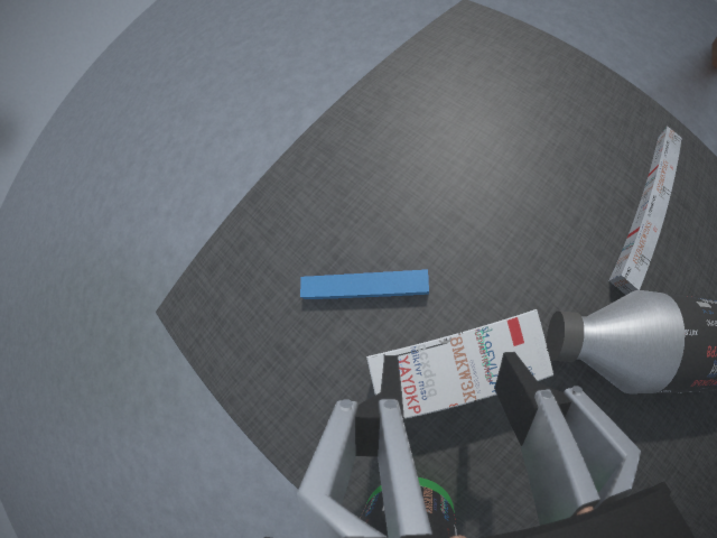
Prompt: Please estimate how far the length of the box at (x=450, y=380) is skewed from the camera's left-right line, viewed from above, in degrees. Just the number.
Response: 13

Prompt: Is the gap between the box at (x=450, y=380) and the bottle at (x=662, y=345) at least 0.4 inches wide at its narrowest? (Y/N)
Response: N

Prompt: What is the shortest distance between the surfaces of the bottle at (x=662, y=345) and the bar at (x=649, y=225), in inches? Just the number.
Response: 0.3

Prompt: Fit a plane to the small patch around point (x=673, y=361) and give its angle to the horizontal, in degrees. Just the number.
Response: 22

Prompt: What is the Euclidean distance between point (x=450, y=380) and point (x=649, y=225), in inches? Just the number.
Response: 7.7

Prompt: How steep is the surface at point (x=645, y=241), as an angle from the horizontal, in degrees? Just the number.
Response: 0

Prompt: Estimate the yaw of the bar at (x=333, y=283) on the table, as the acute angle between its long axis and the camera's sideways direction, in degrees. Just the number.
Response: 0

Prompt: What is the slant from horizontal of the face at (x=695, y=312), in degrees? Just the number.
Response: 33

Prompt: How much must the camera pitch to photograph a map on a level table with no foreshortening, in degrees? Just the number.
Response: 19

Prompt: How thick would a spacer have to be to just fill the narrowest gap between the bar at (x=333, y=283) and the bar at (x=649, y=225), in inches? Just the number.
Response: 5.6

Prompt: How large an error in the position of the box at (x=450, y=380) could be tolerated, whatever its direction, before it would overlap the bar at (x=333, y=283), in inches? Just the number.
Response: 1.3

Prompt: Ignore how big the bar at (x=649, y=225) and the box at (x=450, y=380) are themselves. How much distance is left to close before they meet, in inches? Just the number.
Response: 3.3

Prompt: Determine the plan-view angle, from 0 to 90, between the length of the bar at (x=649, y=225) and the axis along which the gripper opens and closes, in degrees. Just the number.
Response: 52

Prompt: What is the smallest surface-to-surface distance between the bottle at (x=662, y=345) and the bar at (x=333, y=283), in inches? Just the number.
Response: 3.3

